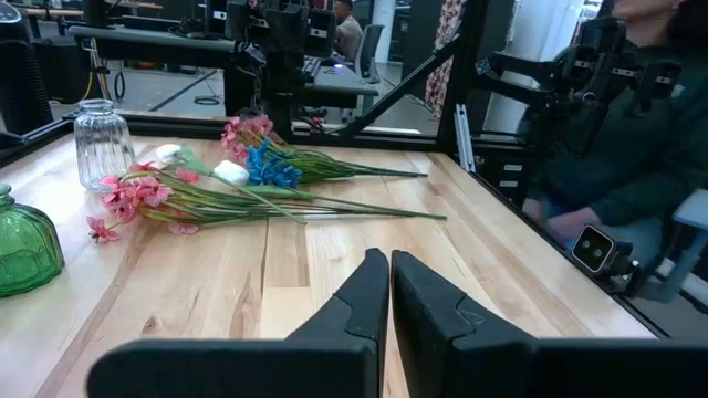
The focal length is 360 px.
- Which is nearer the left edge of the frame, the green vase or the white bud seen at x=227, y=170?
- The green vase
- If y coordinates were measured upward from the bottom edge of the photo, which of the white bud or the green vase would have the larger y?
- The white bud
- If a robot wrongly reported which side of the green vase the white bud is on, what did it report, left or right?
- Left
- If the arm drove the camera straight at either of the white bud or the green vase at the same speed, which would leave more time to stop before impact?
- The white bud
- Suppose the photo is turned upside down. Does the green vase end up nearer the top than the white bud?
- Yes
